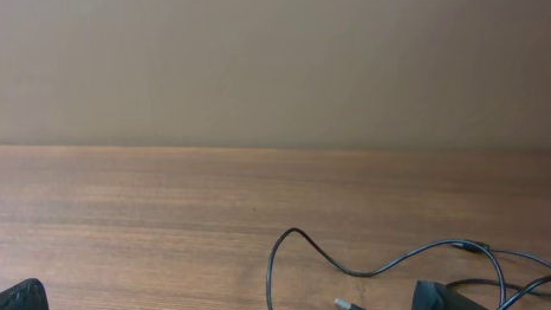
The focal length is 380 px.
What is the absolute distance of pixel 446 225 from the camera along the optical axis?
17.66 inches

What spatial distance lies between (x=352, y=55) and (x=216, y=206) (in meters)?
0.30

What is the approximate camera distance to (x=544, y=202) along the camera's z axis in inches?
19.42

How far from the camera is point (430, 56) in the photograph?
1.913 ft

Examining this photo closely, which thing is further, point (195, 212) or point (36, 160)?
point (36, 160)

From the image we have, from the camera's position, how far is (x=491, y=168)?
0.57 meters

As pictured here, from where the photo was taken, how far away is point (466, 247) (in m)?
0.41

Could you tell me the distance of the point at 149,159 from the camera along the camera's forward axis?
594 millimetres

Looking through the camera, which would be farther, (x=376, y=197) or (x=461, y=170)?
(x=461, y=170)

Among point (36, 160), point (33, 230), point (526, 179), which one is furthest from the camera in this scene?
point (36, 160)

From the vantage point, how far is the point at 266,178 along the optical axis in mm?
541

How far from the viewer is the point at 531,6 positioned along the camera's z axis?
1.811 feet

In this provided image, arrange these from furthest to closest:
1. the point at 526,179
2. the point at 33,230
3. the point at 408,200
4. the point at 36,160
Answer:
1. the point at 36,160
2. the point at 526,179
3. the point at 408,200
4. the point at 33,230

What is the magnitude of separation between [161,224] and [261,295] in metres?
0.16

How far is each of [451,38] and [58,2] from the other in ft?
1.91

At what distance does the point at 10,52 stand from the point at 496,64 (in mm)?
752

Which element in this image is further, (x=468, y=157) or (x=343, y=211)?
(x=468, y=157)

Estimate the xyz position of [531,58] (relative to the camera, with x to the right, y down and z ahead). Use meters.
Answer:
(0.360, -0.137, 0.582)

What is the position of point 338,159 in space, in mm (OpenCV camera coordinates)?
(94, 6, 598)

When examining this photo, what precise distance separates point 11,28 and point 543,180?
0.81 m

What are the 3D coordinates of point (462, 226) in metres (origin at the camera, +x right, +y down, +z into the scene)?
(0.206, 0.079, 0.447)

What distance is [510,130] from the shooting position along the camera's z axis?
630 mm

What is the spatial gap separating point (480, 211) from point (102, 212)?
45.5 cm
